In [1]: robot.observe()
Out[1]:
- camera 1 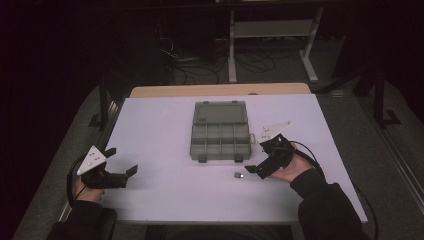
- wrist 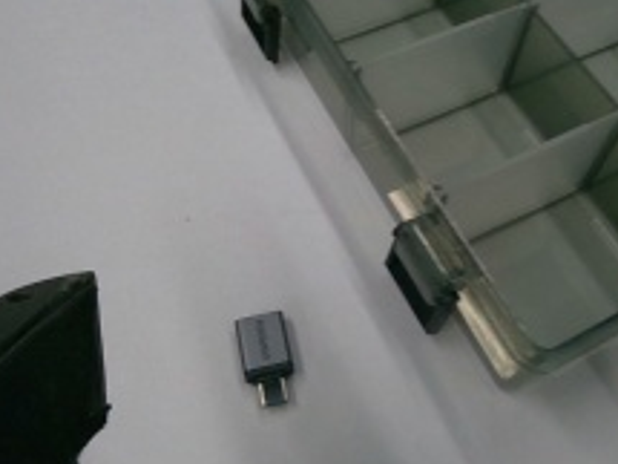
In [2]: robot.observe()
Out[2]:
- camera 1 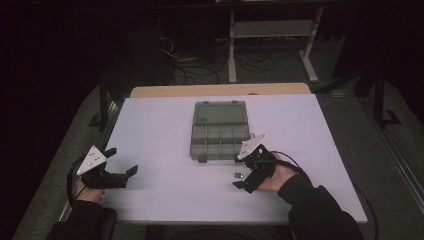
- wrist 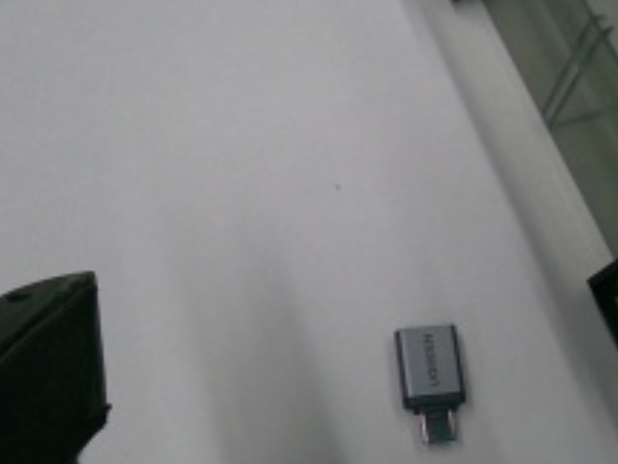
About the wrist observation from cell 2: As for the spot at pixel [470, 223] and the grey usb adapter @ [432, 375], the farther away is the spot at pixel [470, 223].
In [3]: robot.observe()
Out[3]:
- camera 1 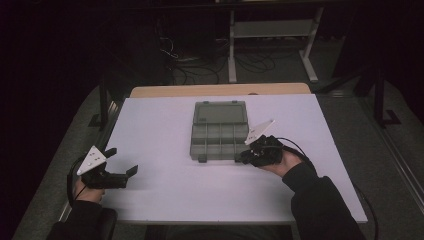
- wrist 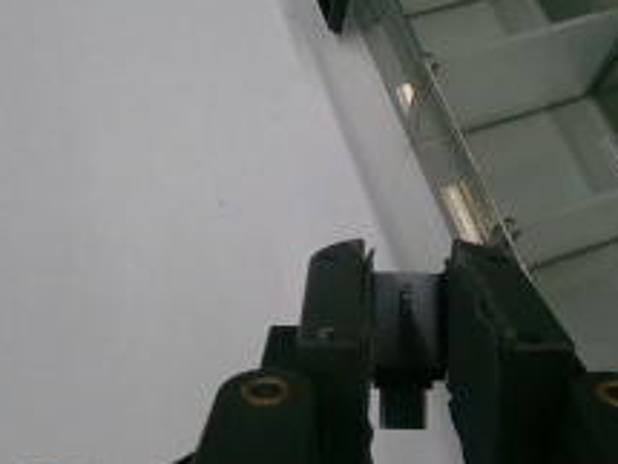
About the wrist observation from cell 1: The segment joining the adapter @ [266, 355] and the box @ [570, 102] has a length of 4.8 inches.
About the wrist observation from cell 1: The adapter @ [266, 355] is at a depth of 7.1 inches.
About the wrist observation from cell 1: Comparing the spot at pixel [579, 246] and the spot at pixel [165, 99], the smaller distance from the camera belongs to the spot at pixel [579, 246].
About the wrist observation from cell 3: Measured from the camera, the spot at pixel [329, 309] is 3.2 inches away.
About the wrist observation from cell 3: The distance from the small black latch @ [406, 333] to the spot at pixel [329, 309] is 0.7 inches.
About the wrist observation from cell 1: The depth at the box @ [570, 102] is 7.6 inches.
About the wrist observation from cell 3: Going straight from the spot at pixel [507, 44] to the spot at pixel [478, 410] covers 4.5 inches.
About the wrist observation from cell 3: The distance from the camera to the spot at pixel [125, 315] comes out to 7.1 inches.
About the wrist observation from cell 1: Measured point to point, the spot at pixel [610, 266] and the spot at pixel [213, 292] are 5.0 inches apart.
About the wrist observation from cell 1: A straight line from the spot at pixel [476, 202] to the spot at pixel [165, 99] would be 4.9 inches long.
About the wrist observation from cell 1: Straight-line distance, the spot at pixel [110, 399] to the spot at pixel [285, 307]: 2.3 inches.
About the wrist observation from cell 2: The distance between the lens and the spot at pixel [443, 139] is 6.8 inches.
